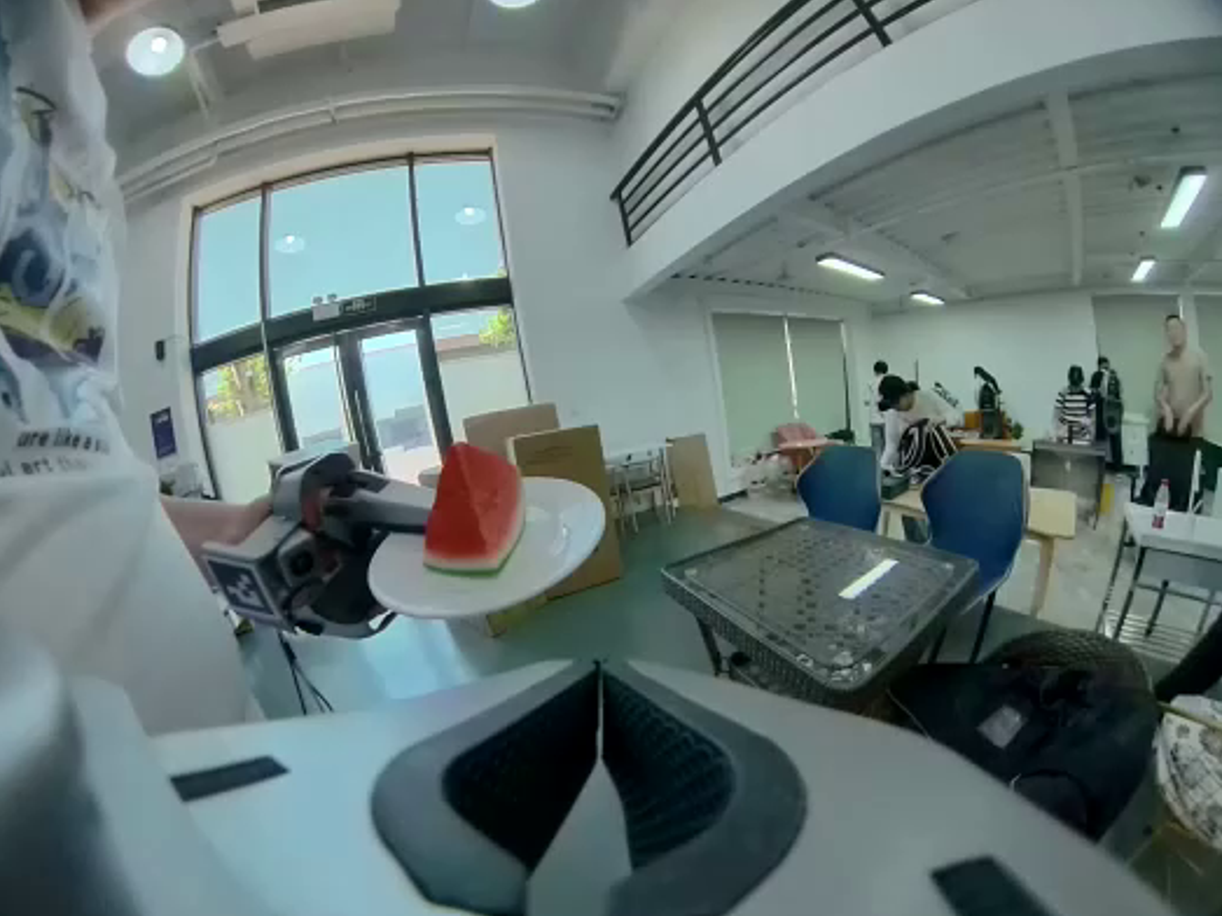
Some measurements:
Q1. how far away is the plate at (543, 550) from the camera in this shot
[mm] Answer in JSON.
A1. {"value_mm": 194}

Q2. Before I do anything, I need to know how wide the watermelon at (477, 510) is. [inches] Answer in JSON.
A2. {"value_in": 2.0}

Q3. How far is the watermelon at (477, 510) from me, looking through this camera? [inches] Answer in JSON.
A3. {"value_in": 7.3}

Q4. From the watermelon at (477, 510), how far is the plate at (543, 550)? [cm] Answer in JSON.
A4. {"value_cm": 4.2}

